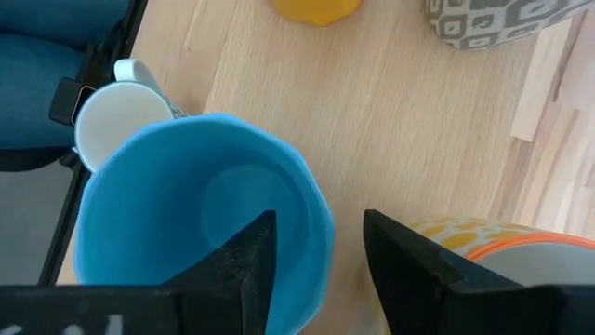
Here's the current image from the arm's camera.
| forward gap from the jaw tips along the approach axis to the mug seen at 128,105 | 14.4 cm |
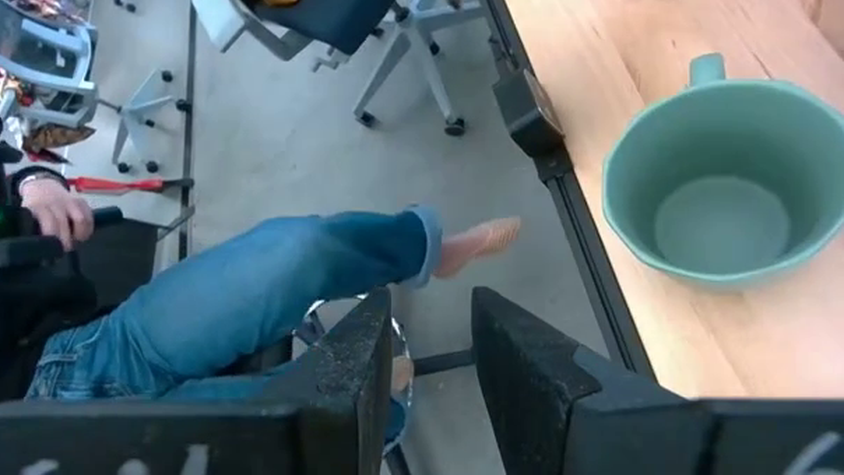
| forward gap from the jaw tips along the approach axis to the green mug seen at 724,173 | 15.2 cm |
